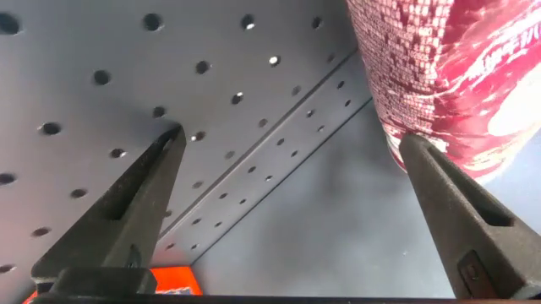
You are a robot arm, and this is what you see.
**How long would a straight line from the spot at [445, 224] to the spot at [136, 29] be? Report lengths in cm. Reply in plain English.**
Somewhere around 11.8 centimetres.

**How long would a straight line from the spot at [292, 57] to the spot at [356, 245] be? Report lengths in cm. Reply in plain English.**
Somewhere around 11.5 centimetres.

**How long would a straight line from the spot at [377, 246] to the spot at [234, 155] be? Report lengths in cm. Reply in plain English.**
Somewhere around 9.9 centimetres.

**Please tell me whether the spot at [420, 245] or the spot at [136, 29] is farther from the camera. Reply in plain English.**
That would be the spot at [420, 245].

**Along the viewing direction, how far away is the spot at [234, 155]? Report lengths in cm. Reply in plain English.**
15.0 centimetres.

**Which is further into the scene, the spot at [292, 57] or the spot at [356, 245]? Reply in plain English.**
I think the spot at [356, 245].

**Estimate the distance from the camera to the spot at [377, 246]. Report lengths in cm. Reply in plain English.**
Its depth is about 16.2 centimetres.

